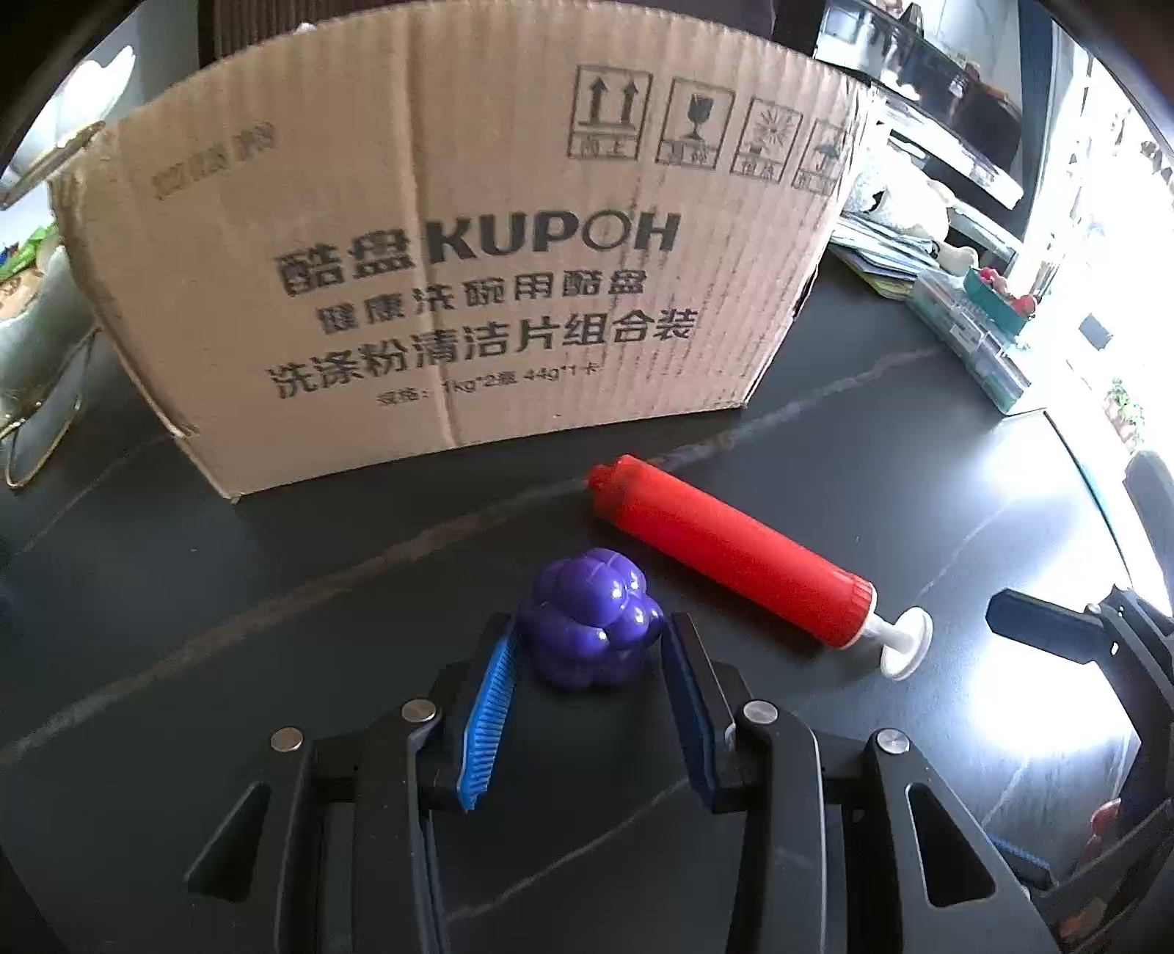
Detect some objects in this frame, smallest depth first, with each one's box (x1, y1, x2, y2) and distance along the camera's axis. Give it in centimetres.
red hand pump: [588, 455, 932, 680], 13.5 cm
stack of paper: [830, 214, 938, 299], 30.0 cm

